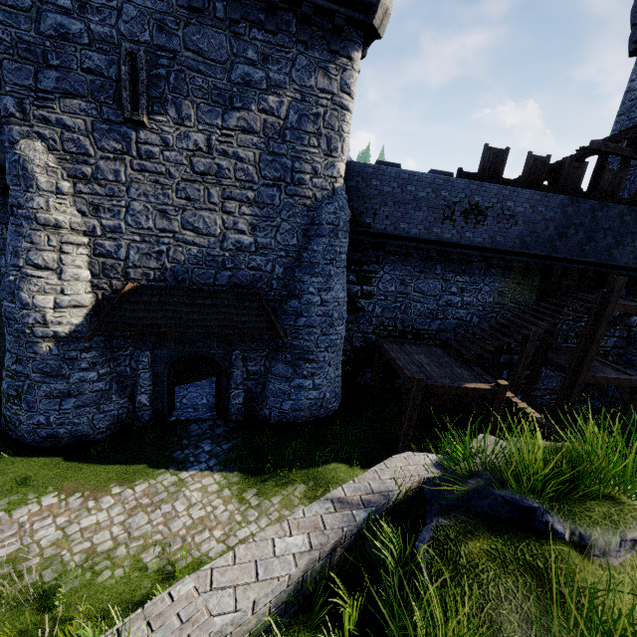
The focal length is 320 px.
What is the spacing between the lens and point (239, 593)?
270 centimetres

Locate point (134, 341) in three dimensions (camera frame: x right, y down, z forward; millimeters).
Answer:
(-5779, 736, 10023)

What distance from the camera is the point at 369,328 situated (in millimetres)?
15344

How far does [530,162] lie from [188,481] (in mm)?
18527

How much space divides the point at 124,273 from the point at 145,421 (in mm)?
5508

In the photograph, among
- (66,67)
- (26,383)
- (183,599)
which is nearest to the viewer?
(183,599)

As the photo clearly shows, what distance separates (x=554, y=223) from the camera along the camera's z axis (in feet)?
46.5

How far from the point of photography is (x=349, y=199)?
13.0 meters

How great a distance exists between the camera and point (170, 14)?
8688 millimetres

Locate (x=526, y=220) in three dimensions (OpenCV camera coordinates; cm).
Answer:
(913, -431, 1402)

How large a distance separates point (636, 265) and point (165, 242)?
817 inches

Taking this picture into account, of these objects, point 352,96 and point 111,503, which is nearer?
point 111,503

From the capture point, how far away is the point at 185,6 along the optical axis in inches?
344

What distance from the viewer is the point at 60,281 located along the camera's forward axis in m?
9.59

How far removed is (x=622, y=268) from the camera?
15234 millimetres

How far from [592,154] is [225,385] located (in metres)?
19.8

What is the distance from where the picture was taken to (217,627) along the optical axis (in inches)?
97.0

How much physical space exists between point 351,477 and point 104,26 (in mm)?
14602

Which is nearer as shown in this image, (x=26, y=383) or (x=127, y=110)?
(x=127, y=110)

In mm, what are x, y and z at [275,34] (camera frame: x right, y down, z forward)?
(-1286, -8441, 9461)

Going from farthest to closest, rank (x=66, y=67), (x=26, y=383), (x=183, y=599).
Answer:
(x=26, y=383) > (x=66, y=67) > (x=183, y=599)

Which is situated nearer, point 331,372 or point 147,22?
point 147,22

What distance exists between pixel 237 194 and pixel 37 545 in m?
10.6
